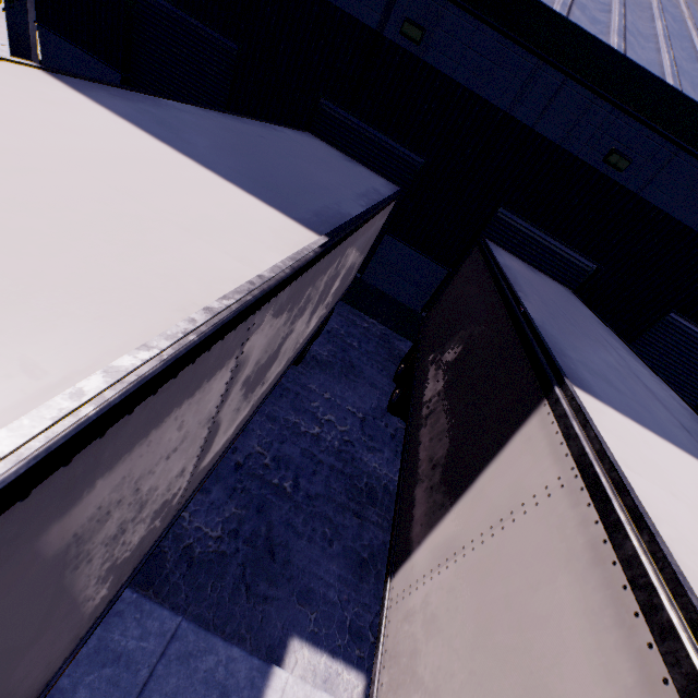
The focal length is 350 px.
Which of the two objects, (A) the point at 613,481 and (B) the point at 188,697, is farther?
(B) the point at 188,697

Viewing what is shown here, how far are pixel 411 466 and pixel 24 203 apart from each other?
4.78m

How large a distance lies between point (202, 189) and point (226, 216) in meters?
0.38

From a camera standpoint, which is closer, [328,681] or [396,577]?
[396,577]

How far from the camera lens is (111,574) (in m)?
2.24

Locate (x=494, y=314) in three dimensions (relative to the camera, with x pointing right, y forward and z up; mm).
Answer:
(2167, 5195, 511)

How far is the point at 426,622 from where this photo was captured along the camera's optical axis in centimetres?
290

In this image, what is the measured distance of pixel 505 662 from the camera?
207cm

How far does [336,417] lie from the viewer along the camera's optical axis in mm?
7438

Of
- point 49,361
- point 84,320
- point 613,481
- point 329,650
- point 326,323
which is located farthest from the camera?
point 326,323

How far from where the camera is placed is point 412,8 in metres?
6.98

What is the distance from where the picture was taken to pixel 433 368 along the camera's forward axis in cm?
659

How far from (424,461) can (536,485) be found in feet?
7.07

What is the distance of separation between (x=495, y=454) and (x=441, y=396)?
84.6 inches

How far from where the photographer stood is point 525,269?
7.74 meters

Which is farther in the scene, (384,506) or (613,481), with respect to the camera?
(384,506)

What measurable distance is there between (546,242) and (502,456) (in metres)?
7.51

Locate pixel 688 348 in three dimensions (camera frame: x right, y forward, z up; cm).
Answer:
(886, 910, 1)

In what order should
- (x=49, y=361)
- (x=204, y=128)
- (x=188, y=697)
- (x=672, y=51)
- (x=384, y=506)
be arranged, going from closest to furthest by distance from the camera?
(x=49, y=361) → (x=672, y=51) → (x=188, y=697) → (x=204, y=128) → (x=384, y=506)

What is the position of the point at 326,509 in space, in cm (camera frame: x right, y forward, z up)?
(-37, 573, -264)

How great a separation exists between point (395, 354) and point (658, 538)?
8.92 m

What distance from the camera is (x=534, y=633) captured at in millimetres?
2000

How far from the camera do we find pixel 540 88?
7.09m
